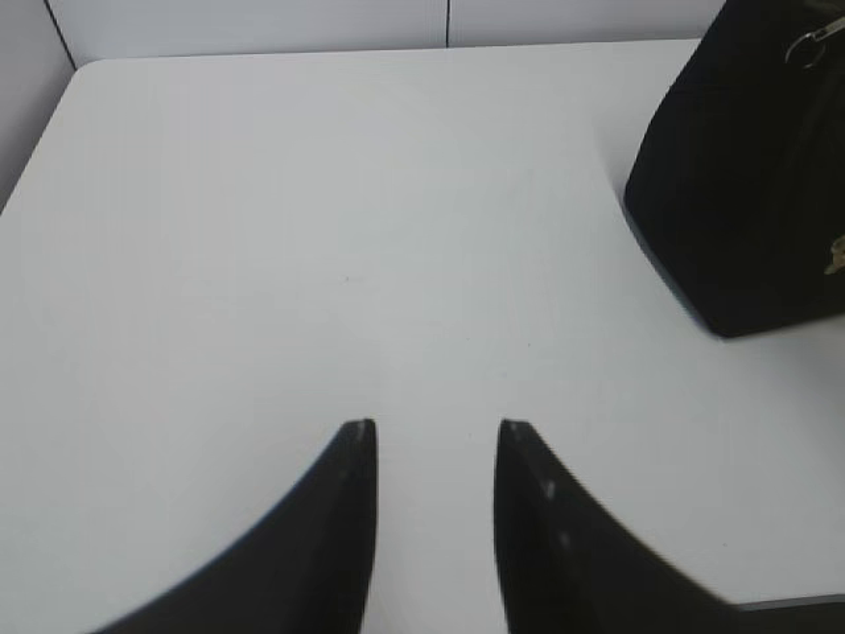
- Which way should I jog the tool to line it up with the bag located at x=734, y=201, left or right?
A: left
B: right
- B
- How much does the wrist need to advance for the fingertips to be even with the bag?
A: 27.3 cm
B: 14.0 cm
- A
